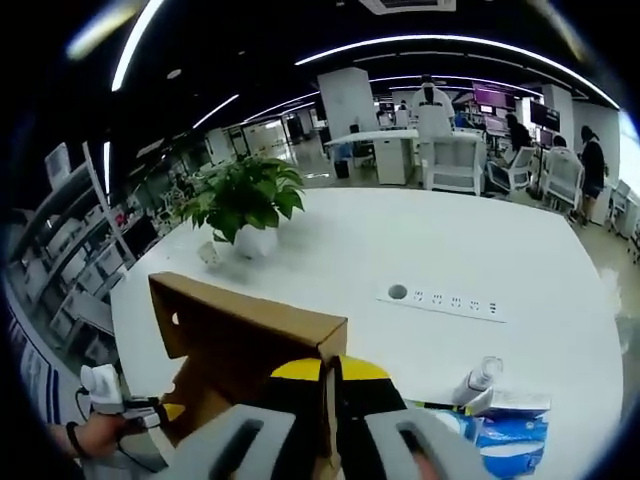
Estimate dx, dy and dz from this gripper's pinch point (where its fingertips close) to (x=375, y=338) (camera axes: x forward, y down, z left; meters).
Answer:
(0.229, 0.090, -0.072)

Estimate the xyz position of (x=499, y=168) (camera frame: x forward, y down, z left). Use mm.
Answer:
(1679, -1029, -1953)

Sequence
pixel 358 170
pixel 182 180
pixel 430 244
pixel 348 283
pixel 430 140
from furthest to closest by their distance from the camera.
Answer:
pixel 182 180
pixel 358 170
pixel 430 140
pixel 430 244
pixel 348 283

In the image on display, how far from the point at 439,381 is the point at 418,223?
48.8 cm

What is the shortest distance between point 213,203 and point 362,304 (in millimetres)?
472

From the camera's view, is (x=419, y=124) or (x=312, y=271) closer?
(x=312, y=271)

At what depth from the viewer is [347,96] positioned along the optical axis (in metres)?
3.96

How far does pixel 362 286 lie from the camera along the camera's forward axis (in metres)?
0.47

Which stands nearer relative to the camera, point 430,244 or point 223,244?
point 430,244

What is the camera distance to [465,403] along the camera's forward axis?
0.673 feet

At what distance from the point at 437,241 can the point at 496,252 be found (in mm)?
179

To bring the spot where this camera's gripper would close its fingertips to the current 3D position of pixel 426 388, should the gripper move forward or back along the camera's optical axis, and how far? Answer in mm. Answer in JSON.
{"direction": "forward", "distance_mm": 130}

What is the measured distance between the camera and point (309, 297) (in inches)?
18.74

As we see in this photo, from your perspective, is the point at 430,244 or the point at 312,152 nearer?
the point at 430,244

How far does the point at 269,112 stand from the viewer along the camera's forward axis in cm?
472.0

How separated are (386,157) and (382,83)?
3419 millimetres

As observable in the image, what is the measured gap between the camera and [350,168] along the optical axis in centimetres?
386.1

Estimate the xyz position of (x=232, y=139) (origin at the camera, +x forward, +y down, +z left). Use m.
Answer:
(4.858, -3.366, 2.756)

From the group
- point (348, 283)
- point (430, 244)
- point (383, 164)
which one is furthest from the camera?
point (383, 164)

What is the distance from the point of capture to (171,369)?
1.162 feet

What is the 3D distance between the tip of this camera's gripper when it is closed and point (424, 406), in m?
0.23

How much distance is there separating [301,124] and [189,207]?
18.456ft

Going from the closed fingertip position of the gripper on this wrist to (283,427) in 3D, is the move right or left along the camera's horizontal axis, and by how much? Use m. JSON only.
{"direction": "left", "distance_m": 0.026}

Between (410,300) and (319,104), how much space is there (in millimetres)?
5788

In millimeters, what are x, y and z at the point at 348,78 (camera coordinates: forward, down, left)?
(3657, -4263, -449)

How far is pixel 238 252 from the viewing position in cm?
72.1

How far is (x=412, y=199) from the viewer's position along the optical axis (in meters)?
0.77
